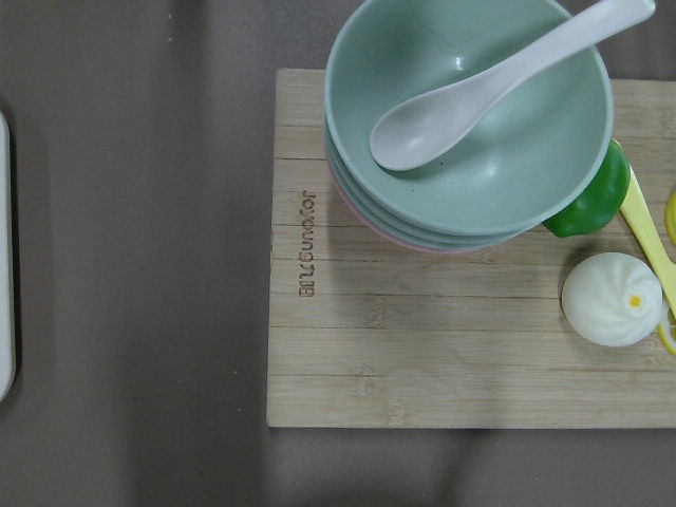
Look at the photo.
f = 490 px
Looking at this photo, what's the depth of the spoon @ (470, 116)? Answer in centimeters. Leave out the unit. 25.5
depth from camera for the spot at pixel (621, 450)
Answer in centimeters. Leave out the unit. 33.3
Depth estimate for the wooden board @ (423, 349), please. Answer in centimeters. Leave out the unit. 32.1
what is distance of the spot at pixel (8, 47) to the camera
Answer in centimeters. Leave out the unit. 34.5
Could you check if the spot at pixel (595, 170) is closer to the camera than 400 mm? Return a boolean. true
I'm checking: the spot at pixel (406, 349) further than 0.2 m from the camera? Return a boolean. true
